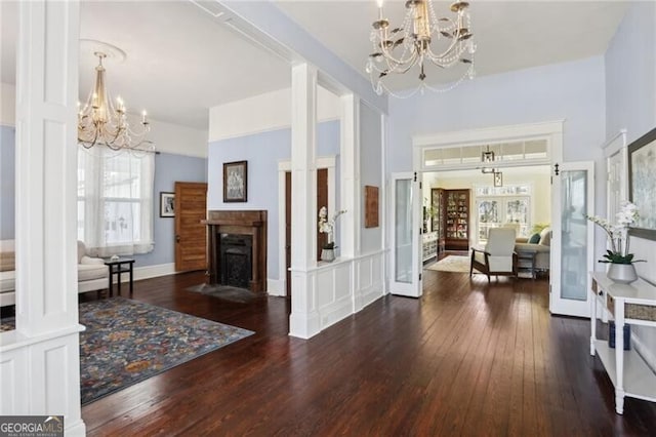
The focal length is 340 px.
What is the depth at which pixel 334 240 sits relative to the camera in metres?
5.14

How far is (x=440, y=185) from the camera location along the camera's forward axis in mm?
12703

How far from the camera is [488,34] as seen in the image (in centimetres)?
387

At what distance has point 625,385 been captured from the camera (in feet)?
7.90

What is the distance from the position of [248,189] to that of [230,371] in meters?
3.70

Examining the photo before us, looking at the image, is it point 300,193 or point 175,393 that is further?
point 300,193

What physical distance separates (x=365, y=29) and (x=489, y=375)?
11.9ft

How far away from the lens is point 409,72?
15.8 ft

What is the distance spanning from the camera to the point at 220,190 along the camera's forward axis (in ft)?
21.1

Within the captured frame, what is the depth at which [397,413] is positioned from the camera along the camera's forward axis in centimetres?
230

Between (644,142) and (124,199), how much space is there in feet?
25.5

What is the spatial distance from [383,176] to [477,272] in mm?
3718

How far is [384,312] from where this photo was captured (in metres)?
4.66

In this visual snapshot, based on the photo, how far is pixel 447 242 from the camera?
41.1 feet

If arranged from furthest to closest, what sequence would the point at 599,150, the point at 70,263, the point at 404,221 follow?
the point at 404,221
the point at 599,150
the point at 70,263

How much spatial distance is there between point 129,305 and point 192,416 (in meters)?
3.39

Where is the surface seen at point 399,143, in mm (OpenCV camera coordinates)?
(1168, -1235, 5637)

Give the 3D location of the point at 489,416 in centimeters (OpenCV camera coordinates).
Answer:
(106, 130, 226)

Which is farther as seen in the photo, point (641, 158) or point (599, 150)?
point (599, 150)

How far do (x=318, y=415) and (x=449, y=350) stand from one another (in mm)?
1652

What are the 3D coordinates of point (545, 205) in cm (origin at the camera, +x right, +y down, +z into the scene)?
(701, -41, 1107)

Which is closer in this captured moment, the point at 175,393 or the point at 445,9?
the point at 175,393

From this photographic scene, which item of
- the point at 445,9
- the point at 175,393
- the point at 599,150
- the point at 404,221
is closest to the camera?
the point at 175,393
